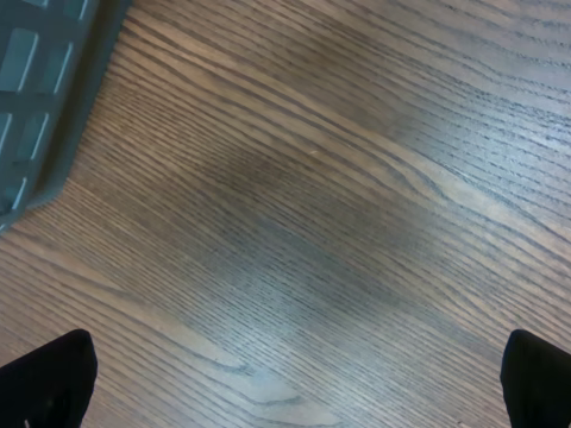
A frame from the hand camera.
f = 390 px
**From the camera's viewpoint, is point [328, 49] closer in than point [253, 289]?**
Yes.

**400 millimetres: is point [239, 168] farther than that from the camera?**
No.

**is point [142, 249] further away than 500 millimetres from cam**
No.

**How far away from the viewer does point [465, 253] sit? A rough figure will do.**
Somewhere near 205 millimetres.

